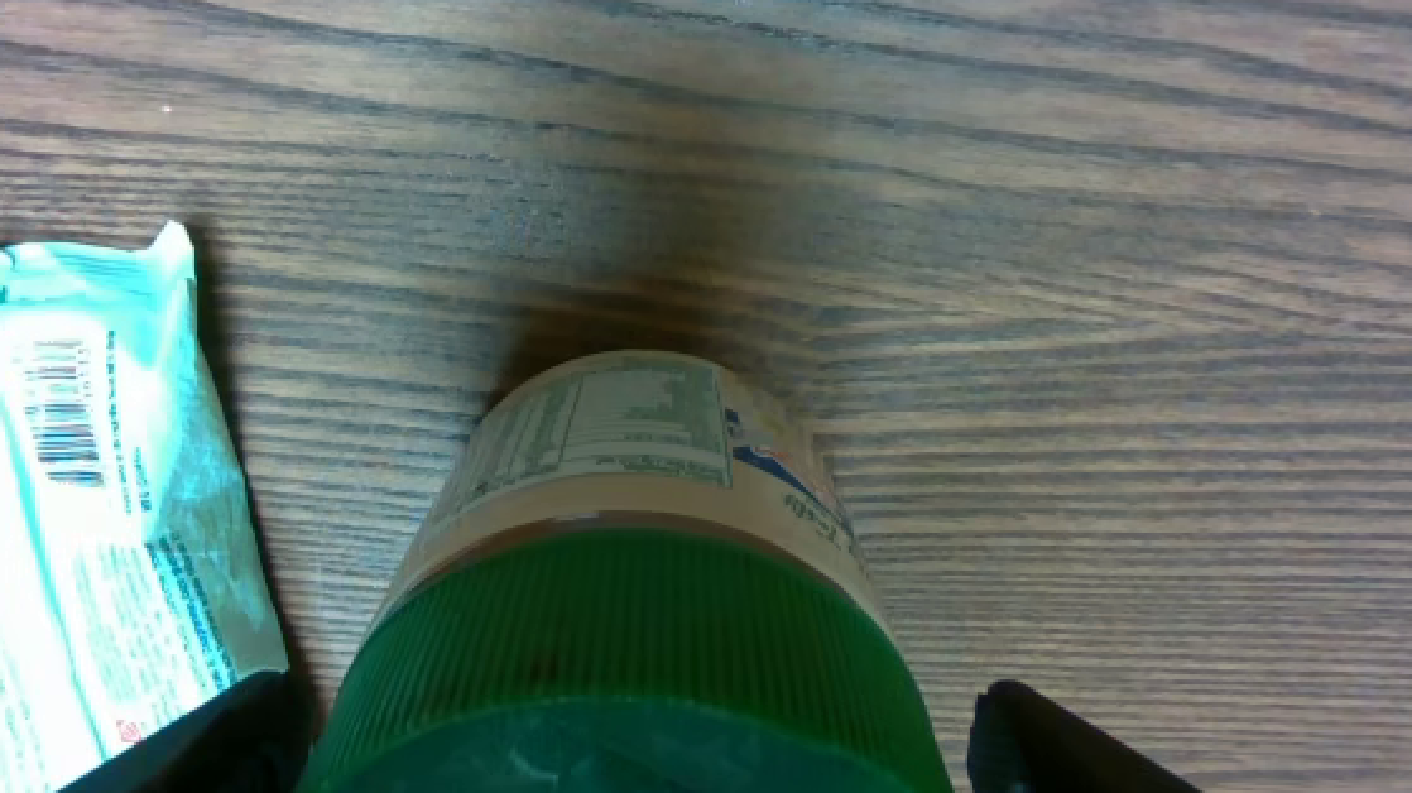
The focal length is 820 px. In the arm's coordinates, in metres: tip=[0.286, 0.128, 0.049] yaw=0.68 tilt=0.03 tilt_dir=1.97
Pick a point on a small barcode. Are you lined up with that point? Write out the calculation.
Small barcode: at (59, 359)
Going straight down, the gripper lands at: (642, 489)
Error right in the picture ≈ -0.089 m
Error up in the picture ≈ 0.028 m
Picture right, in the arm's axes = (cos(yaw), sin(yaw)) = (cos(0.68), sin(0.68)) = (0.778, 0.629)
Picture up, in the arm's axes = (-sin(yaw), cos(yaw)) = (-0.629, 0.778)
Move = error right × picture right + error up × picture up = -0.089 × (0.778, 0.629) + 0.028 × (-0.629, 0.778) = (-0.087, -0.034) m
Target = tip + move = (0.286, 0.128) + (-0.087, -0.034) = (0.199, 0.094) m
Length of the move = √((-0.087)² + (-0.034)²) = 0.093 m
Lined up (within 0.02 m)? 0.093 ≥ 0.02, so no
